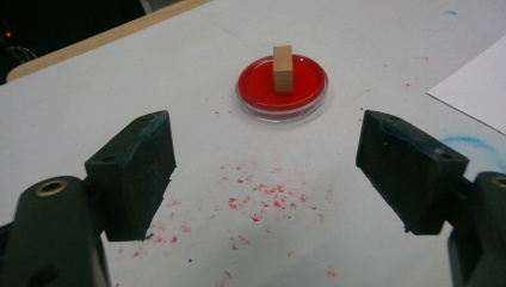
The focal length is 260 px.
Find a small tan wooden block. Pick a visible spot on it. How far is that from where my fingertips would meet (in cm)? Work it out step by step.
Where the fingertips would meet: at (264, 132), depth ~ 10.8 cm
Small tan wooden block: at (283, 62), depth ~ 20.7 cm
Forward = object depth - fingertip depth = 20.7 - 10.8 = 9.9 cm
Right of the fingertips ~ 1.9 cm
Down from the fingertips ~ -6.0 cm
Straight-line distance = sqrt(forward**2 + right**2 + down**2) = sqrt(9.9**2 + 1.9**2 + (-6.0)**2) = 11.7 cm
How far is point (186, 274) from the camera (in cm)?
14.8
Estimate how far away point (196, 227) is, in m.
0.166
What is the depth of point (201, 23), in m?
0.355
